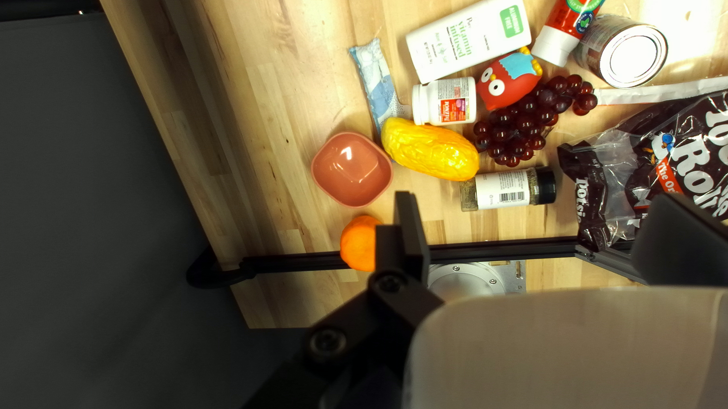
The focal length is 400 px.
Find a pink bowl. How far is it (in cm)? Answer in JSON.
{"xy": [352, 170], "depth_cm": 52.1}
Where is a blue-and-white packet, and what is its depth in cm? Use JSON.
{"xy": [373, 75], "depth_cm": 45.4}
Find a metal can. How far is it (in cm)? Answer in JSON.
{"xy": [633, 54], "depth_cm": 34.2}
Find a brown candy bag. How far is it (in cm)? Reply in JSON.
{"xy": [660, 163], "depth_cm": 42.5}
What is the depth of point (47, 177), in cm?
43.8
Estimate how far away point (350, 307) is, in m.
0.102
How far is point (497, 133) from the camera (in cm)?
43.9
